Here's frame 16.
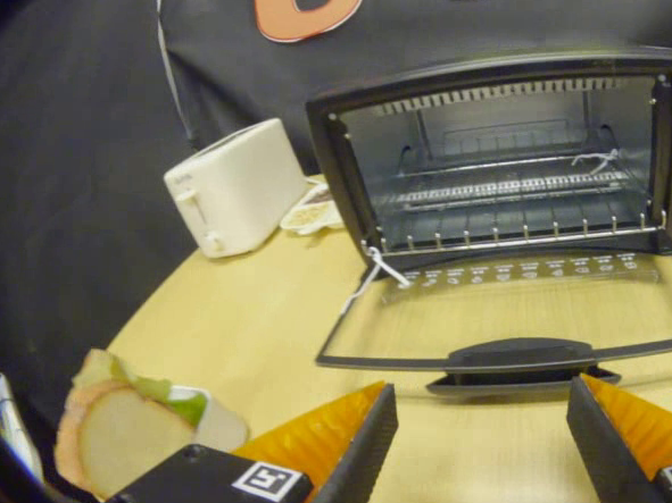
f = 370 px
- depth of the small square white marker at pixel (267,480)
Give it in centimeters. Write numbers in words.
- eight centimetres
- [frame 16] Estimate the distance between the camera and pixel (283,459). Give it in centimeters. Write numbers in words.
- ten centimetres
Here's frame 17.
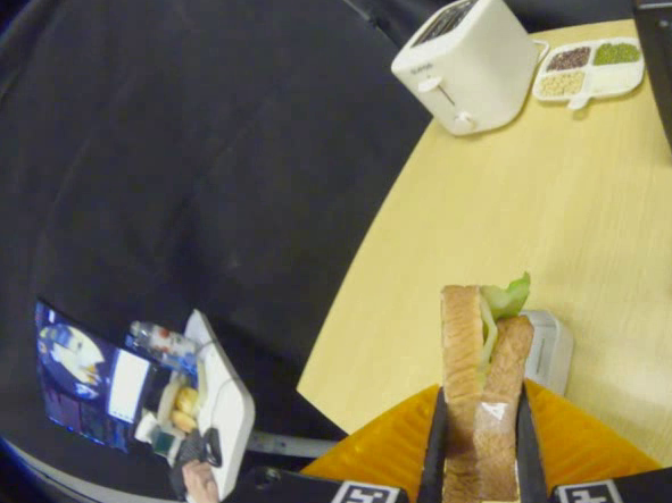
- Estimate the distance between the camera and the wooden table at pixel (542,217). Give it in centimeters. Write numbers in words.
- thirty-seven centimetres
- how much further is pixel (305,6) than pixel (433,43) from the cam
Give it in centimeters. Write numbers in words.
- twenty-five centimetres
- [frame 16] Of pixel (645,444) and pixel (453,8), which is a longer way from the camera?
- pixel (453,8)
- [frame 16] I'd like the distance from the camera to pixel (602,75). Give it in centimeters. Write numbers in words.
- eighteen centimetres
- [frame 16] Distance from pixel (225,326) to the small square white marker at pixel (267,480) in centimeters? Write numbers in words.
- thirty-six centimetres
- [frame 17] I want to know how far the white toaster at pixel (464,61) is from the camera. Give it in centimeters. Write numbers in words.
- forty-one centimetres
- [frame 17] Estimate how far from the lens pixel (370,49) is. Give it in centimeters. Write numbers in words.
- seventy-eight centimetres
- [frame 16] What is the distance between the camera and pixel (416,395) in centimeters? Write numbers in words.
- twenty-four centimetres
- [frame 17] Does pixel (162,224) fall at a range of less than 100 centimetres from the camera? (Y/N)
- Y
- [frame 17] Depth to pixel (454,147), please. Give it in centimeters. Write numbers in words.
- fifty-six centimetres
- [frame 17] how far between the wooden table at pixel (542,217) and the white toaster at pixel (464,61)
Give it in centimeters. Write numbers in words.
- twenty-six centimetres
